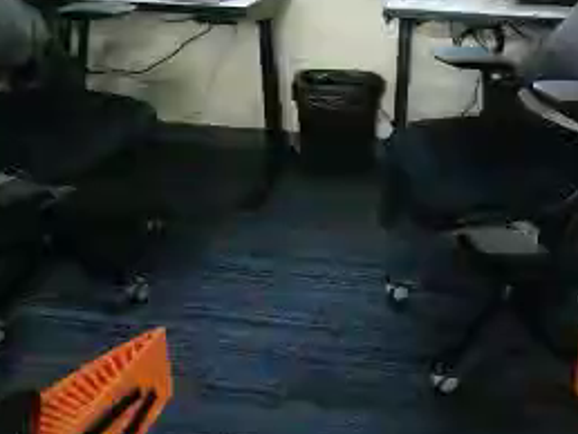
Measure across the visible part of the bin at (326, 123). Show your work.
Physical size ≈ 31.7 cm
Opposite edges: (299, 123), (375, 123)
Size in pixels = 375 - 299 = 76 px
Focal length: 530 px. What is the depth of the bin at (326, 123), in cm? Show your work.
Distance from the camera = focal length · physical size / size in pixels = 530 · 31.7 / 76 = 221.1 cm
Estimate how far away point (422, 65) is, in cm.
224.9
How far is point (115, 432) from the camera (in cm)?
14.9
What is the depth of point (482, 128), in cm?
135.7
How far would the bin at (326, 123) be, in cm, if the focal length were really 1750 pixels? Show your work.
Distance from the camera = focal length · physical size / size in pixels = 1750 · 31.7 / 76 = 729.9 cm
